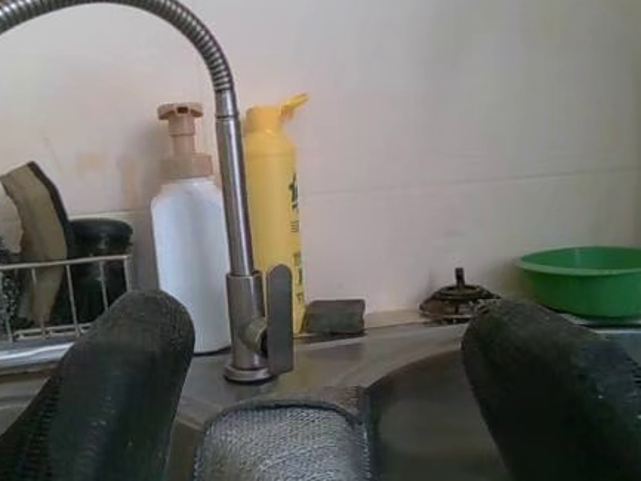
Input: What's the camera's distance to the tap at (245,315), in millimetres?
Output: about 411 millimetres
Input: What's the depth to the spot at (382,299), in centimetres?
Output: about 57.5 centimetres
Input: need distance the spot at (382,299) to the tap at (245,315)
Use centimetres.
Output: about 19.7 centimetres
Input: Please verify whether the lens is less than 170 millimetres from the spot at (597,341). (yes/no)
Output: yes
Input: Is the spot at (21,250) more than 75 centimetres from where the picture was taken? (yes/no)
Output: no
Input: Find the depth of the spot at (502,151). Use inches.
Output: about 23.5 inches
